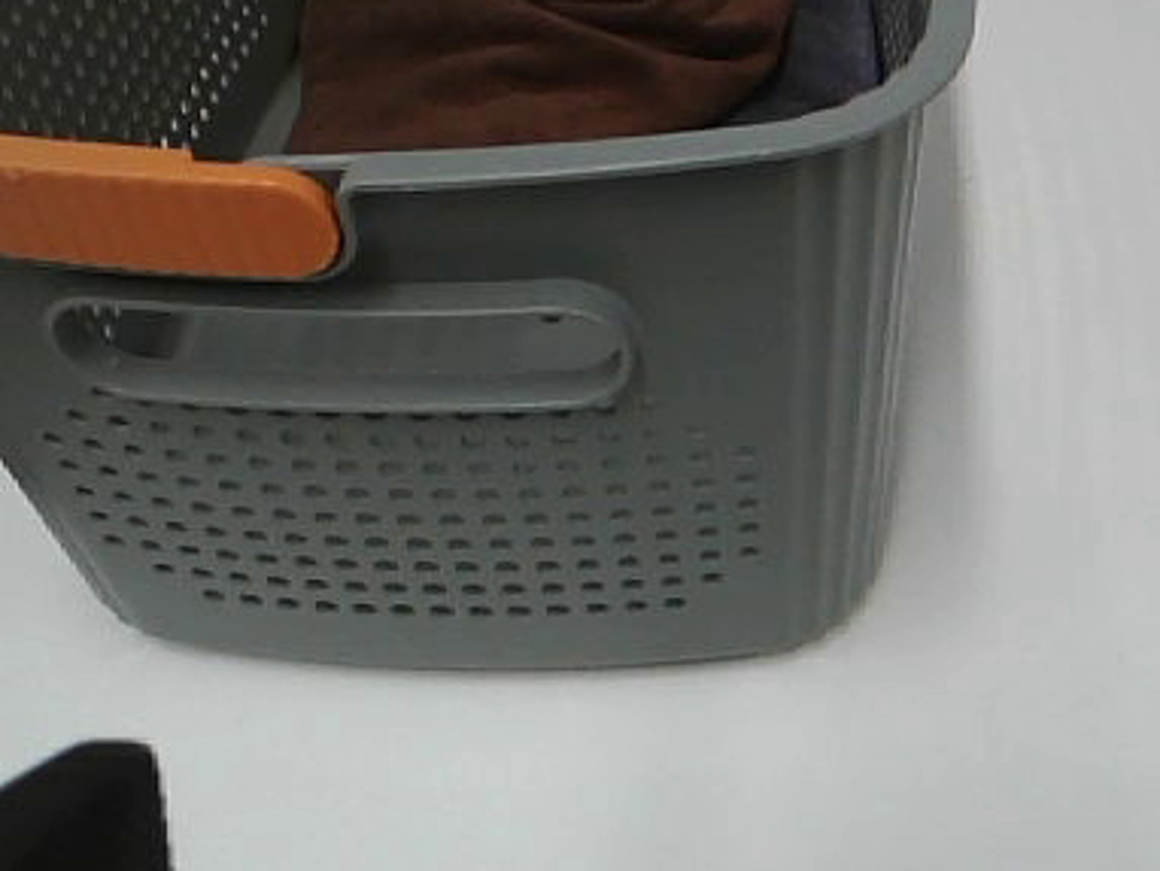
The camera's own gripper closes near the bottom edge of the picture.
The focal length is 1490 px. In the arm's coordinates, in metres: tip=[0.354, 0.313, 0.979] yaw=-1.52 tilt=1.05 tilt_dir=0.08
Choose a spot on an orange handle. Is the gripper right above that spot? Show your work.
Orange handle: at (62, 201)
Spot straight below the gripper: below the image
Error right in the image: about -0.128 m
Error up in the image: about 0.156 m
Image right, in the arm's axes = (cos(yaw), sin(yaw)) = (cos(-1.52), sin(-1.52)) = (0.051, -0.999)
Image up, in the arm's axes = (-sin(yaw), cos(yaw)) = (0.999, 0.051)
Move = error right * image right + error up * image up = -0.128 * (0.051, -0.999) + 0.156 * (0.999, 0.051) = (0.149, 0.136) m
Target = tip + move = (0.354, 0.313) + (0.149, 0.136) = (0.503, 0.449) m
Length of the move = sqrt(0.149^2 + 0.136^2) = 0.202 m
Lined up (within 0.02 m)? 0.202 >= 0.02, so no
